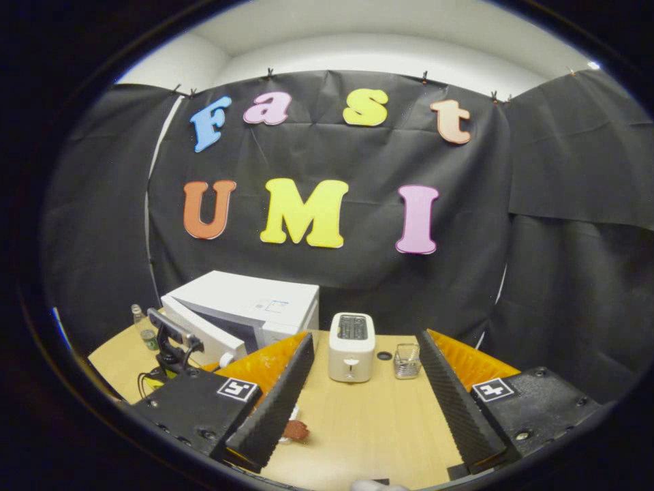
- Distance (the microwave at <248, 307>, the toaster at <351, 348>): 28.8 centimeters
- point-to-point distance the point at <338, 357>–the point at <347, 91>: 118.1 centimeters
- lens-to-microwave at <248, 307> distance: 51.6 centimeters
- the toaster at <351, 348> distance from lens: 50.1 centimeters
